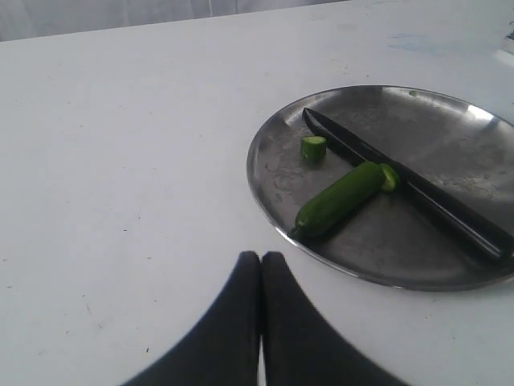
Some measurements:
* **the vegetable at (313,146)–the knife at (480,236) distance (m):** 0.151
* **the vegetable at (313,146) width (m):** 0.023
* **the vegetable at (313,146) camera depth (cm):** 36.5
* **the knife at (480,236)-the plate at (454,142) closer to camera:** knife
